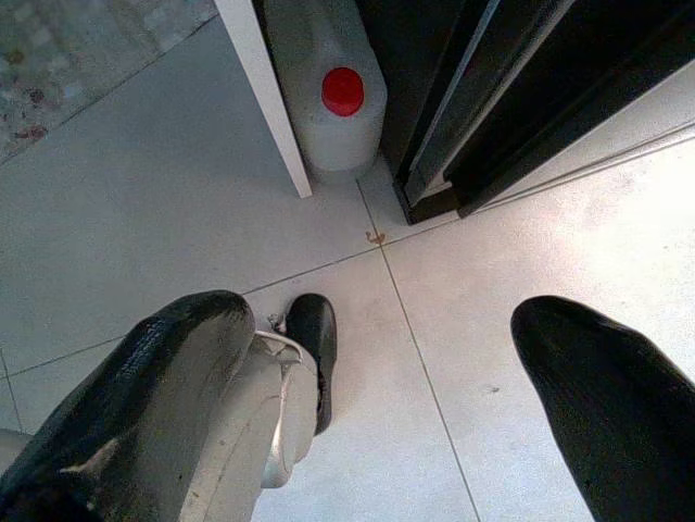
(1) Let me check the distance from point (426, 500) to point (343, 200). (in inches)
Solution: Approx. 18.3 inches.
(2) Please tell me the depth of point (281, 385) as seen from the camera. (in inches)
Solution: Approx. 10.4 inches.
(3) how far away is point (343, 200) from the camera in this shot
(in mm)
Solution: Approx. 669 millimetres.
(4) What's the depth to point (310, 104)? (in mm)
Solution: Approx. 458 millimetres.
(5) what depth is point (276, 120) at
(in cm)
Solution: Approx. 37.6 centimetres.
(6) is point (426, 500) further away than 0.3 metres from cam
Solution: Yep.
